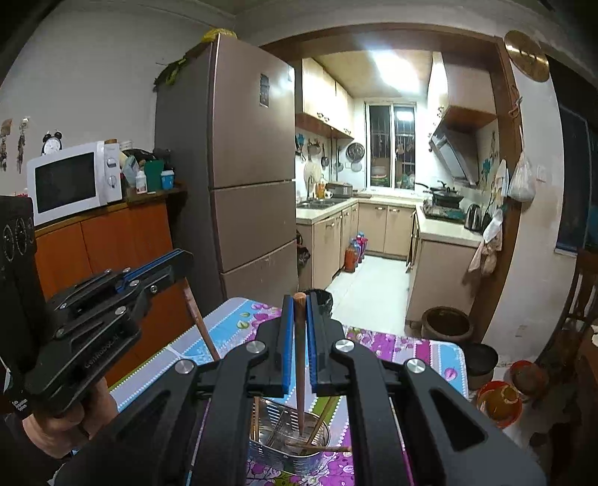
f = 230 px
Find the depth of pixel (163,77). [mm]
~824 millimetres

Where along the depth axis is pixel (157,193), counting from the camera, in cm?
~77.6 centimetres

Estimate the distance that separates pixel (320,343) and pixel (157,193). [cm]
~94.2 centimetres

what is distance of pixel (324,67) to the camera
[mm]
~1880 millimetres

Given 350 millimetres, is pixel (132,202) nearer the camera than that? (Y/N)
N

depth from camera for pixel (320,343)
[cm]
~8.2 centimetres

